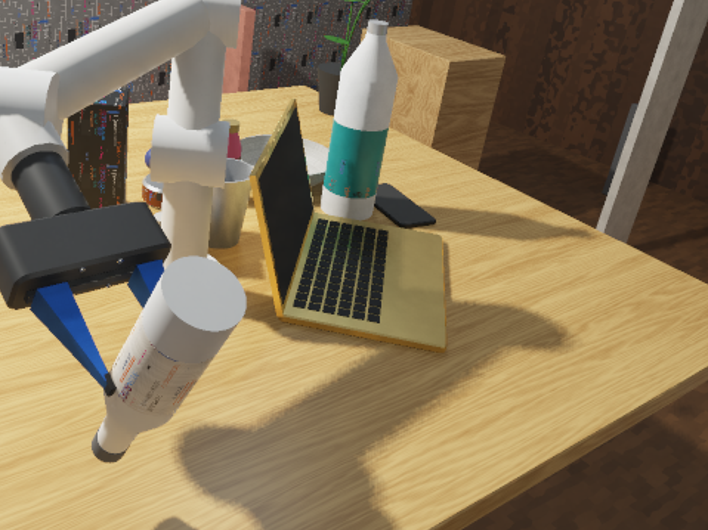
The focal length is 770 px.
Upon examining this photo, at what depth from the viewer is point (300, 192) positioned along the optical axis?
1121mm

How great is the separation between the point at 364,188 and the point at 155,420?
2.359 ft

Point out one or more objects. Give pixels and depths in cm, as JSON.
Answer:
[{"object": "phone", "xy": [401, 208], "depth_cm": 129.7}, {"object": "laptop", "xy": [343, 257], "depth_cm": 110.8}, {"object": "bottle", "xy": [359, 127], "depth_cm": 116.7}]

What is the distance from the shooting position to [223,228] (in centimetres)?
107.5

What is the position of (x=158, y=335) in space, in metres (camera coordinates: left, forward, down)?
(0.128, 0.494, 0.046)

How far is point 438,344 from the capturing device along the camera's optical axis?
958mm

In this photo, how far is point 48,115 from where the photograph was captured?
64.4 centimetres

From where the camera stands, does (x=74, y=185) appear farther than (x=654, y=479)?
No

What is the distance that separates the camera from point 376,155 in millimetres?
1202

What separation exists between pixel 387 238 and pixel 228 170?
0.873ft

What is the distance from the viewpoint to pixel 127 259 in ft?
2.000

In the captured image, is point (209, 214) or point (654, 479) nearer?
point (209, 214)

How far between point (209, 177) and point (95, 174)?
0.202m

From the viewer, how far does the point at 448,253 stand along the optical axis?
120.1cm

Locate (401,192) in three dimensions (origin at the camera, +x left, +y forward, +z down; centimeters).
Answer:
(-8.2, 135.7, -12.8)

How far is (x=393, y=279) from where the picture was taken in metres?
1.078

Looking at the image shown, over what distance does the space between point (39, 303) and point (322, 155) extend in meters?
0.860
